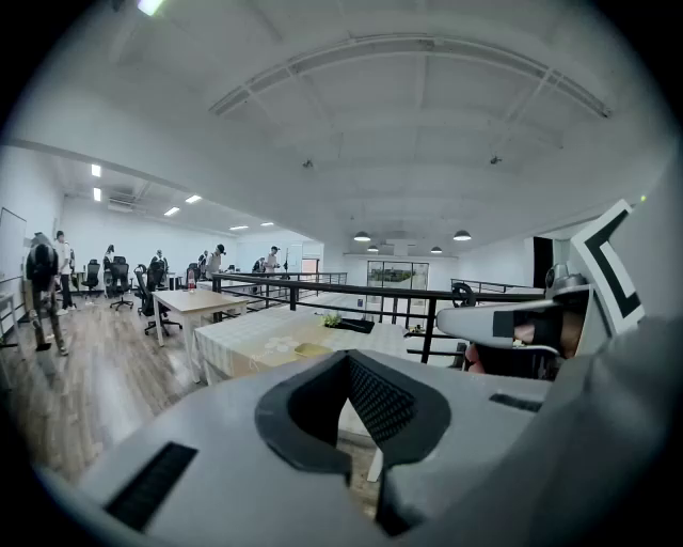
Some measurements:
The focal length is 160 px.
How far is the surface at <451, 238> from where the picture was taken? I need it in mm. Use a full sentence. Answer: The range from the camera to the surface at <451, 238> is 6106 millimetres.
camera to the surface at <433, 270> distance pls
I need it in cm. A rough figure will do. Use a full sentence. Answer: The distance between the lens and the surface at <433, 270> is 661 centimetres.
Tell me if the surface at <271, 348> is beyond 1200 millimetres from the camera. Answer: no
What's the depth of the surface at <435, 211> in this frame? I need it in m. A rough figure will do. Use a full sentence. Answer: The distance between the lens and the surface at <435, 211> is 4.81 metres.
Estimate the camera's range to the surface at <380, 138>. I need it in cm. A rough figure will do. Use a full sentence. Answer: Along the camera's viewing axis, the surface at <380, 138> is 250 centimetres out.
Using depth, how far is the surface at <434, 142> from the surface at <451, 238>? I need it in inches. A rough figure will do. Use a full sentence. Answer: Measured point to point, the surface at <434, 142> and the surface at <451, 238> are 191 inches apart.
